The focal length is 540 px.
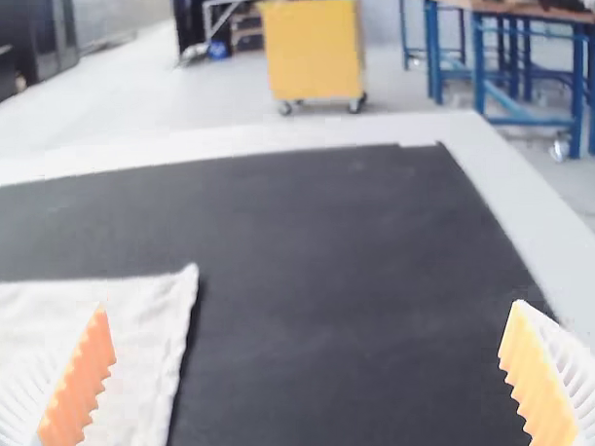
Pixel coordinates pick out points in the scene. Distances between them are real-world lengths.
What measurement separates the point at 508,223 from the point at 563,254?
3.81 inches

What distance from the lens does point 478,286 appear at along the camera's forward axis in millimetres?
500

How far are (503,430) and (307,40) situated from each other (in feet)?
11.575

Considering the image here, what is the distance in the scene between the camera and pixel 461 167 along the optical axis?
80.4cm

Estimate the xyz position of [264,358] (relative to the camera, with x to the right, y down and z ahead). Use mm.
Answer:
(-28, 113, 437)

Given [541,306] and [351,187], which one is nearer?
[541,306]

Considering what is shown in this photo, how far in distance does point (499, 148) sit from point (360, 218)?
0.374m

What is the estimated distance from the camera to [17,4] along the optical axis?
506.2 cm

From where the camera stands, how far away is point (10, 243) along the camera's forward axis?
2.249 feet

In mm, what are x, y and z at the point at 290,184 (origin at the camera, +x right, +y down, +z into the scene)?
(-10, -56, 788)

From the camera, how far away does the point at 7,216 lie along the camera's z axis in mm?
785

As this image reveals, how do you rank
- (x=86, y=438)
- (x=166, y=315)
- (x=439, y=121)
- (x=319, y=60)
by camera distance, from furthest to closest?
1. (x=319, y=60)
2. (x=439, y=121)
3. (x=166, y=315)
4. (x=86, y=438)

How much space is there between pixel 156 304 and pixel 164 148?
569 mm

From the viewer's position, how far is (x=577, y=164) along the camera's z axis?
105.98 inches

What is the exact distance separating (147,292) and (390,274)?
0.824 feet

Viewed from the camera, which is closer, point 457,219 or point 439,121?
point 457,219

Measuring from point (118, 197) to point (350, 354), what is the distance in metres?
0.520

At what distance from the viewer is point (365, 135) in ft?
3.236

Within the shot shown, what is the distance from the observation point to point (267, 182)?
0.807 metres

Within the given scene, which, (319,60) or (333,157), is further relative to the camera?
(319,60)

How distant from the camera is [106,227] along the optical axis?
70.7 cm

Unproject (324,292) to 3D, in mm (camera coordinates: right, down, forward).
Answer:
(26, 68, 520)

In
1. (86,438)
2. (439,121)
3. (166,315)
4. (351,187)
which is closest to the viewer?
(86,438)
